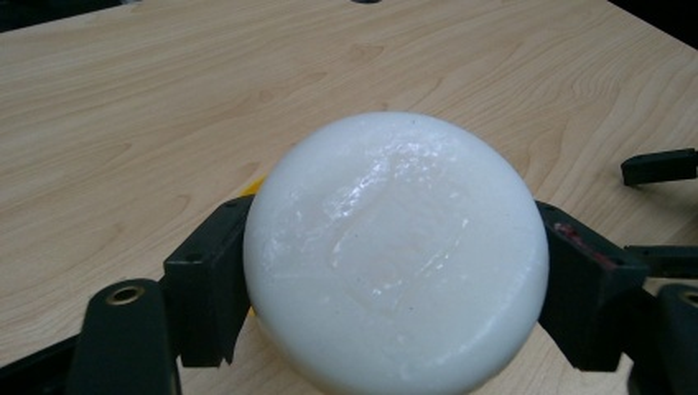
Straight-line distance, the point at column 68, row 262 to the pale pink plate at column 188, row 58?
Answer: Not found
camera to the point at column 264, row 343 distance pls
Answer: About 190mm
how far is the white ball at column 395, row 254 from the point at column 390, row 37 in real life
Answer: About 324mm
